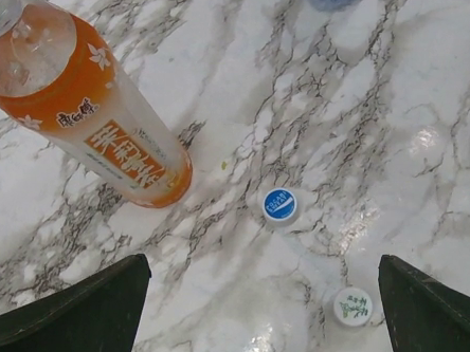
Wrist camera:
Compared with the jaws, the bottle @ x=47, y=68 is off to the left.
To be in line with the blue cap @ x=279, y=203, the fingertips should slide 0.7cm right.
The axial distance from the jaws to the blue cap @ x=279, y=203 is 13.9cm.
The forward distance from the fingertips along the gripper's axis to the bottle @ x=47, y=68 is 9.6cm.
